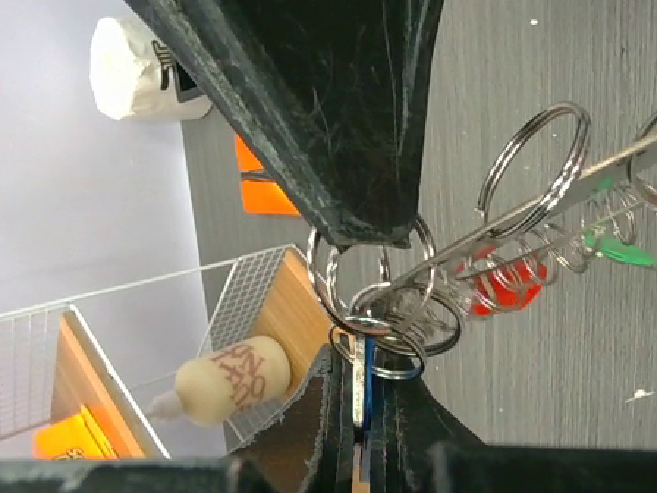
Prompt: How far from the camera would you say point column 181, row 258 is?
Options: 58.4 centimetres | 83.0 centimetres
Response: 83.0 centimetres

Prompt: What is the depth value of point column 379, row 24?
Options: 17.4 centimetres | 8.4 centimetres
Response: 8.4 centimetres

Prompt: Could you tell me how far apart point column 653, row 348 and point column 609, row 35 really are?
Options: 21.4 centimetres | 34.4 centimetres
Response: 21.4 centimetres

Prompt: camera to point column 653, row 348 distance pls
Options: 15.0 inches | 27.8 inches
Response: 15.0 inches

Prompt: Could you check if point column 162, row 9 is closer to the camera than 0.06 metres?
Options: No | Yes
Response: No

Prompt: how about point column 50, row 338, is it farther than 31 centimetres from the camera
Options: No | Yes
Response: Yes

